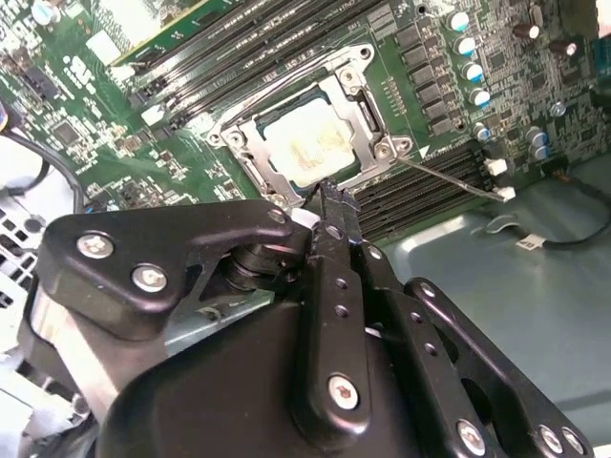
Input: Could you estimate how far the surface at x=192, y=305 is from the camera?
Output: 9.4 centimeters.
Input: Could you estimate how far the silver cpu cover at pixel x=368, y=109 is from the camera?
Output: 20.4 centimeters.
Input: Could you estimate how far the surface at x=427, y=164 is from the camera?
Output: 22.5 centimeters.
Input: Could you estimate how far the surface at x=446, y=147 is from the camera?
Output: 22.0 centimeters.
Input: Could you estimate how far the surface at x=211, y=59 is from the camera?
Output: 19.1 centimeters.
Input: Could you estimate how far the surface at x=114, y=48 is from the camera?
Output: 19.1 centimeters.
